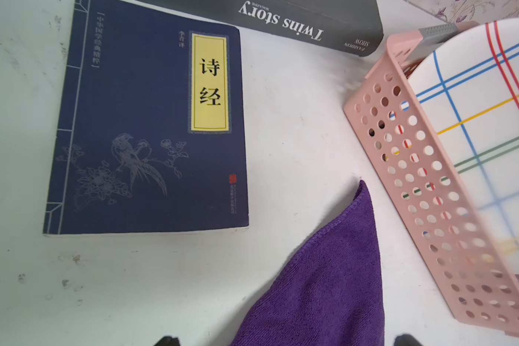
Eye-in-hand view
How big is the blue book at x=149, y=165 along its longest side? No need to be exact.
~7 in
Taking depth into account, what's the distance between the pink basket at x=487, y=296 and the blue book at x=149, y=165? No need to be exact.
~13 in
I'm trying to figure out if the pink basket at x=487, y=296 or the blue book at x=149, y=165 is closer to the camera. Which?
the blue book
